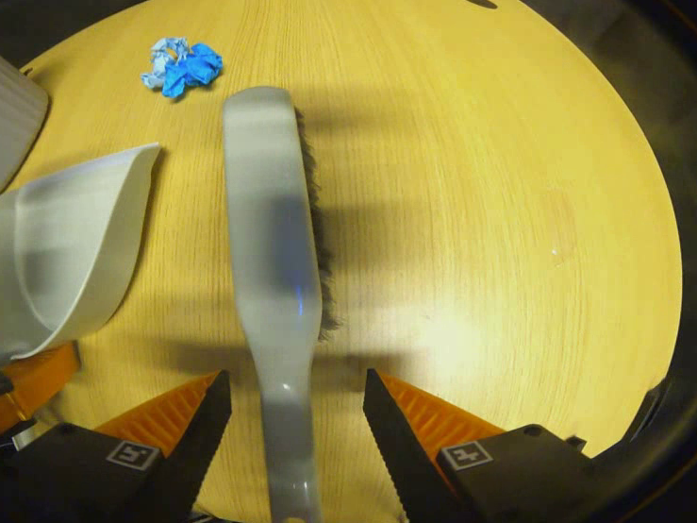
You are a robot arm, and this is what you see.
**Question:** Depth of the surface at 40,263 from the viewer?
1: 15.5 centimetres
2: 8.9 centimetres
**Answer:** 1: 15.5 centimetres

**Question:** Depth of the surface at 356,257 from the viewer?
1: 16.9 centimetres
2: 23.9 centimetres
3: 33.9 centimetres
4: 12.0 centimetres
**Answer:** 1: 16.9 centimetres

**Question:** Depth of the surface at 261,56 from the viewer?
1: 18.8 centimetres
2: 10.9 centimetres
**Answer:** 1: 18.8 centimetres

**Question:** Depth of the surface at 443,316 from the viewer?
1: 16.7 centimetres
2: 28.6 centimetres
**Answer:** 1: 16.7 centimetres

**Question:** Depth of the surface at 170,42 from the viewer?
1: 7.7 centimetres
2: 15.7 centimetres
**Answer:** 2: 15.7 centimetres

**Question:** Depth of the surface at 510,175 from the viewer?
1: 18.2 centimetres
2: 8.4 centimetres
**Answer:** 1: 18.2 centimetres

